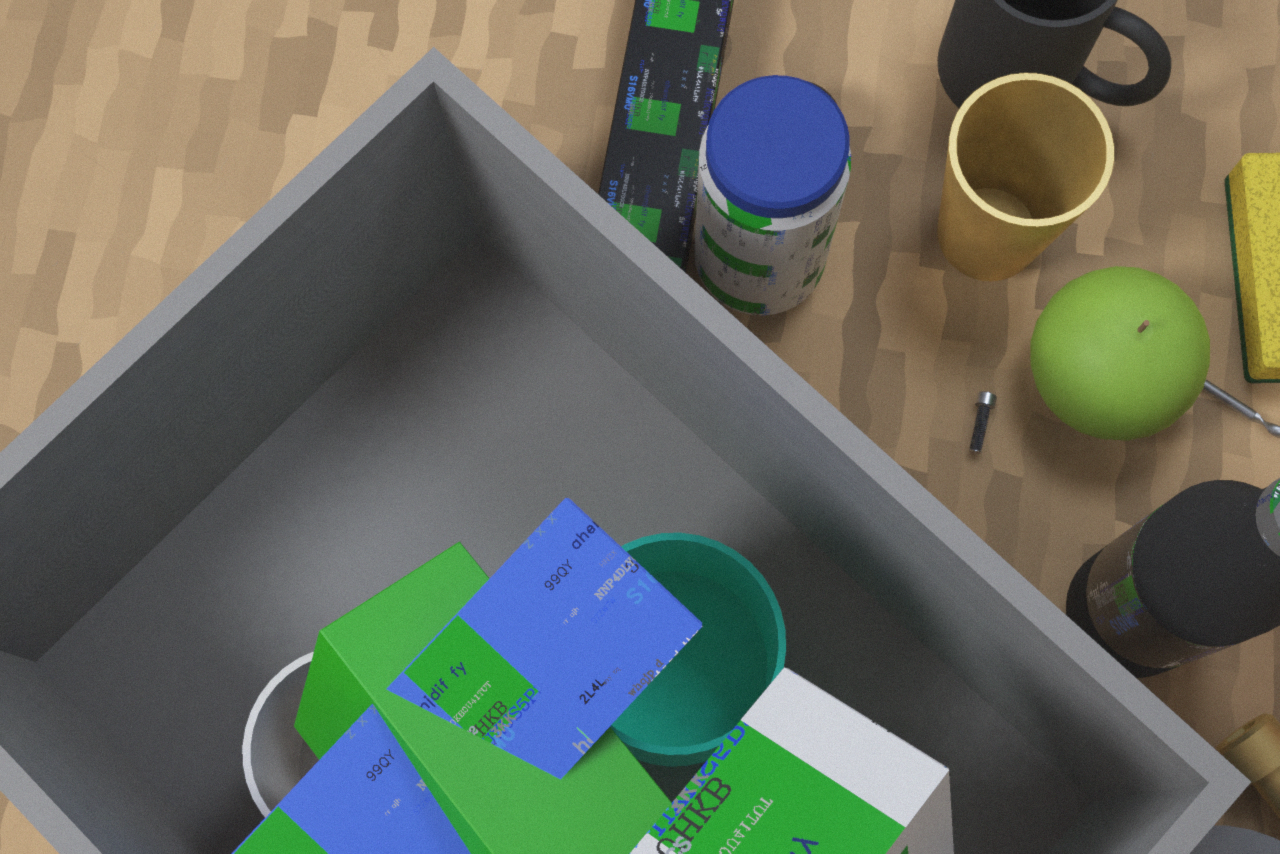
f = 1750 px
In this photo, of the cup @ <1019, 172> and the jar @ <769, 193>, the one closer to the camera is the jar.
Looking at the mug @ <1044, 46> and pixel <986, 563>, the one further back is the mug @ <1044, 46>.
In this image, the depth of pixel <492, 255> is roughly eighty-three centimetres.
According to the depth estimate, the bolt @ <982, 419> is eighty centimetres from the camera.
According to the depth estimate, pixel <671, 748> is sixty-nine centimetres from the camera.
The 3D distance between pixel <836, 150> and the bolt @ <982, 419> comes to seventeen centimetres.
